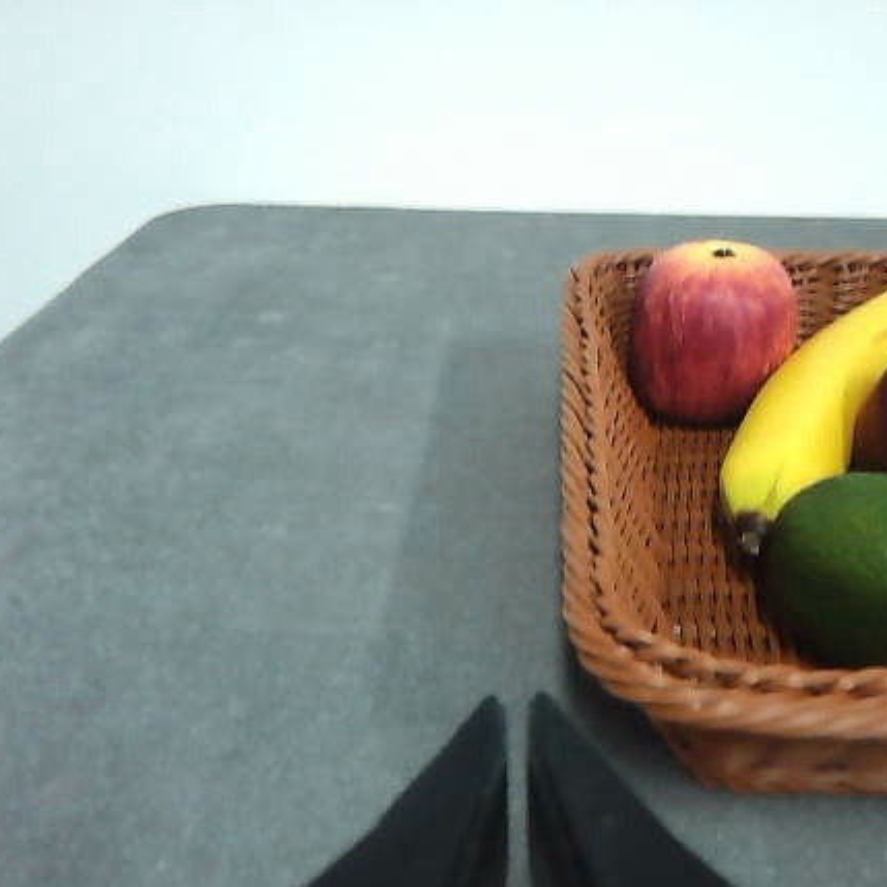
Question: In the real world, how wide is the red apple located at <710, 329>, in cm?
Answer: 6.8 centimeters

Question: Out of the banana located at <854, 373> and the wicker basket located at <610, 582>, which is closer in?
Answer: the wicker basket

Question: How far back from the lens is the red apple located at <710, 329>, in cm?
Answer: 37.5 centimeters

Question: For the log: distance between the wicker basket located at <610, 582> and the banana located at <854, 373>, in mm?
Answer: 176 millimeters

